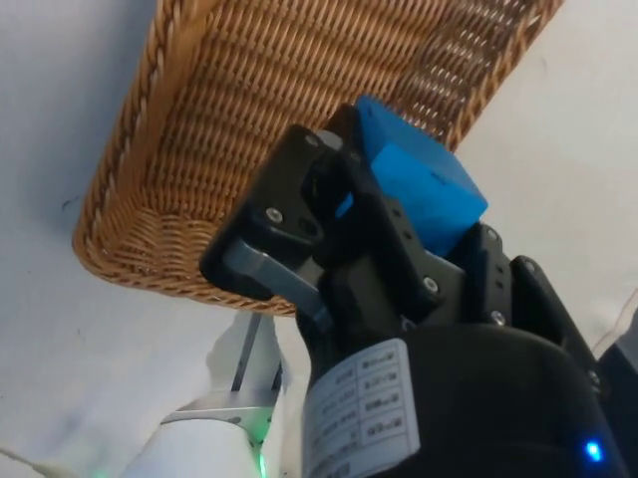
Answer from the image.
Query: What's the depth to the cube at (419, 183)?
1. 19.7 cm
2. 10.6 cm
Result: 1. 19.7 cm
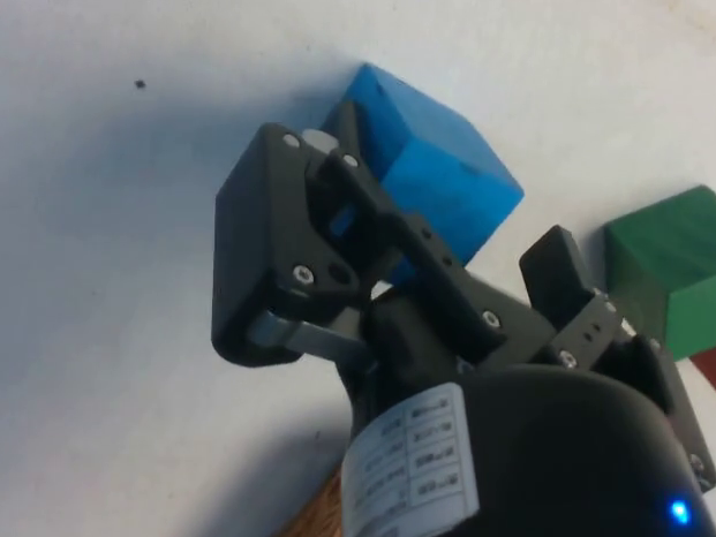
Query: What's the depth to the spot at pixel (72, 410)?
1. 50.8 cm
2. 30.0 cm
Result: 2. 30.0 cm
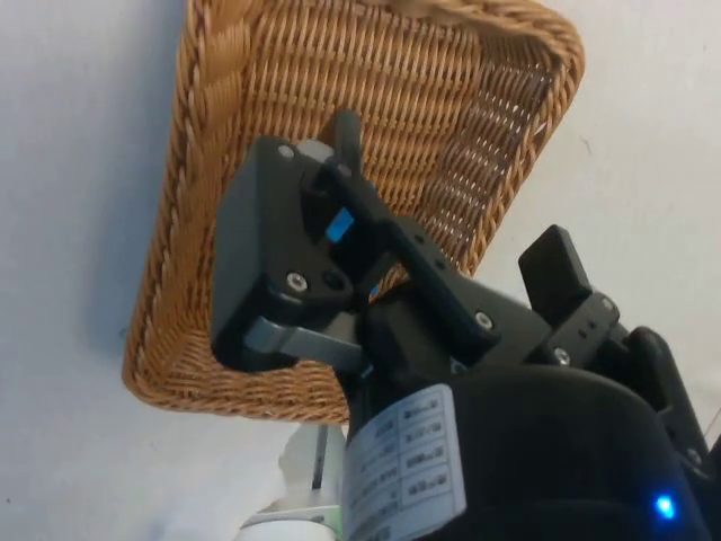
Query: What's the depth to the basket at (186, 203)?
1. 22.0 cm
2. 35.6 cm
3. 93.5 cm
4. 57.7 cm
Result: 2. 35.6 cm
